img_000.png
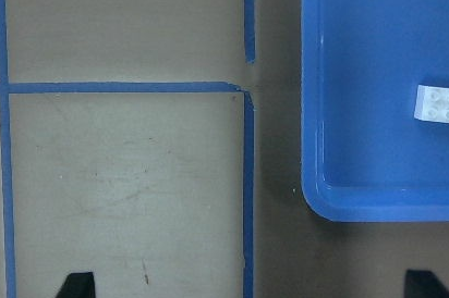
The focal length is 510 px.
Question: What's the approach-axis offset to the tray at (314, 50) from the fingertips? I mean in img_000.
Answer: approx. 12.0 inches

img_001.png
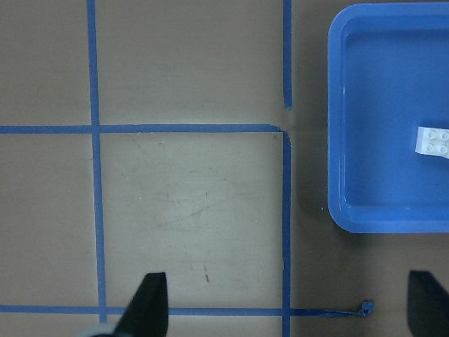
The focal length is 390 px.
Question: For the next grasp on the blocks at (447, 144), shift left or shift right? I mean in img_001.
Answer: right

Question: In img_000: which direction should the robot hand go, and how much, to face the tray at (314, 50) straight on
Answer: 3.0 inches right / 2.5 inches up

